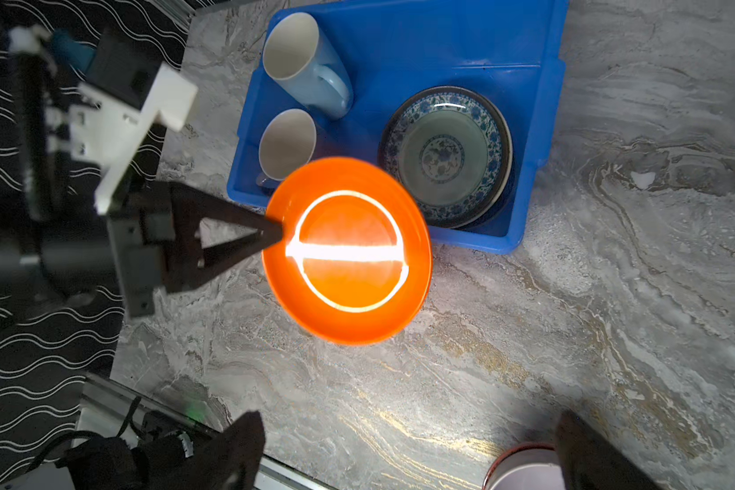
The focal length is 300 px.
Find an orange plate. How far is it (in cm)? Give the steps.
Pixel: (348, 270)
Opposite edges: (347, 158), (347, 344)
Size in pixels = 344 - 158 = 186 px
Real size: about 14.9 cm
Distance from the camera = focal length * real size / size in pixels = 300 * 14.9 / 186 = 24.0 cm
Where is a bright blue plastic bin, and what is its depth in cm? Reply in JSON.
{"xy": [407, 45], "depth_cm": 38.4}
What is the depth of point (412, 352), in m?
0.371
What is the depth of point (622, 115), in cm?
32.5
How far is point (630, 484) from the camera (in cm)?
6.5
